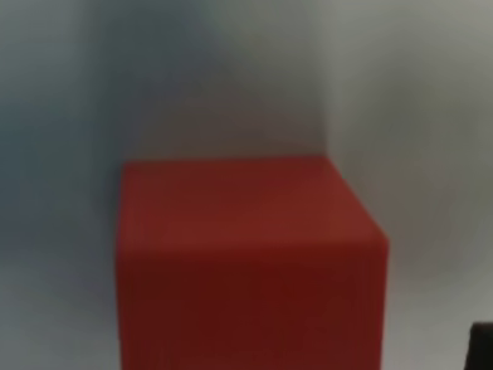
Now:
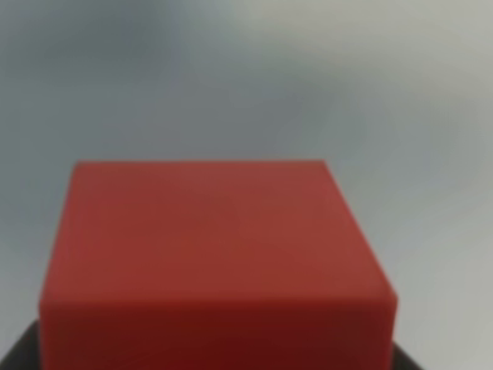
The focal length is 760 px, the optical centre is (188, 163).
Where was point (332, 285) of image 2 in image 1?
moved
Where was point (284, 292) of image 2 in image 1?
moved
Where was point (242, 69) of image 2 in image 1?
out of view
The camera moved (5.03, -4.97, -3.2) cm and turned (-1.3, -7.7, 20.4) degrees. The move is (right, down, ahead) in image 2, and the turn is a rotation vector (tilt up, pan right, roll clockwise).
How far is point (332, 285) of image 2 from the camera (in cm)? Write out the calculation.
Same point in image 1: it moved, so can't triangulate
Depth ≈ 9.1 cm
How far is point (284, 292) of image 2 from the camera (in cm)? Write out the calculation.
Same point in image 1: it moved, so can't triangulate
Depth ≈ 8.8 cm
